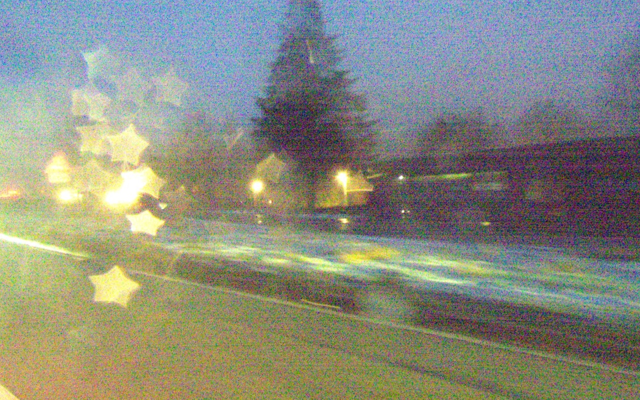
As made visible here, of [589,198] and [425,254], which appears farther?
[589,198]

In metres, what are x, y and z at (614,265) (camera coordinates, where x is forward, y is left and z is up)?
(9.96, -6.32, -1.37)

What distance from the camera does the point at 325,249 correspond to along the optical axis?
12.9 m

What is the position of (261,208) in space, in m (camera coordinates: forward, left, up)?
(53.47, 6.98, -0.95)

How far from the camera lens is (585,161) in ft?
85.6

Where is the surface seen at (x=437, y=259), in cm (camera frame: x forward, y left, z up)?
(1087, -278, -137)

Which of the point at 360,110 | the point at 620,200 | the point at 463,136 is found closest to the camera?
the point at 620,200

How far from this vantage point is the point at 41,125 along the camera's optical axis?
15485 mm

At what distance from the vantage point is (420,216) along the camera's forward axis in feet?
106

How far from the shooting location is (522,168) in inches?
1043

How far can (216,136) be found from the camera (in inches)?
2210

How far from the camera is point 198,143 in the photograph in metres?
56.1

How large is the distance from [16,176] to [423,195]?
32651mm

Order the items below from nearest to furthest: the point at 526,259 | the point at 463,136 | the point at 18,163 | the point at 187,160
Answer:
the point at 526,259 → the point at 18,163 → the point at 187,160 → the point at 463,136

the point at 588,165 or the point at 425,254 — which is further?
the point at 588,165

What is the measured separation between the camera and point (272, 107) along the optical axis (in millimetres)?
40488

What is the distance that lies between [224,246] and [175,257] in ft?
7.76

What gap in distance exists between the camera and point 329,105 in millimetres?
46313

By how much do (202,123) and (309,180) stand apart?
19.0 meters

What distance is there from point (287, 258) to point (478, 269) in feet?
13.9

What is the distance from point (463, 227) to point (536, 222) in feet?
13.8

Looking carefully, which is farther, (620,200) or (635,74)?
(635,74)

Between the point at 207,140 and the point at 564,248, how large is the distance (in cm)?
4638
